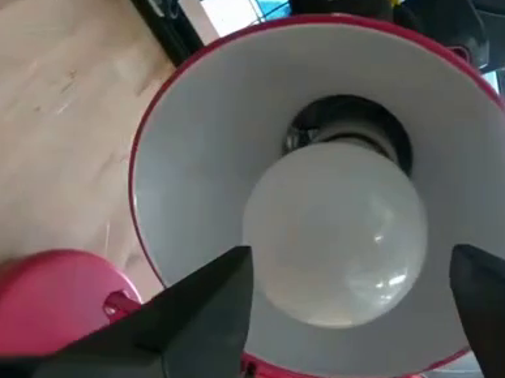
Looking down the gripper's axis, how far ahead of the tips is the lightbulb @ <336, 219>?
For the fingertips to be even with the lightbulb @ <336, 219>, the arm must advance 0.025 metres.
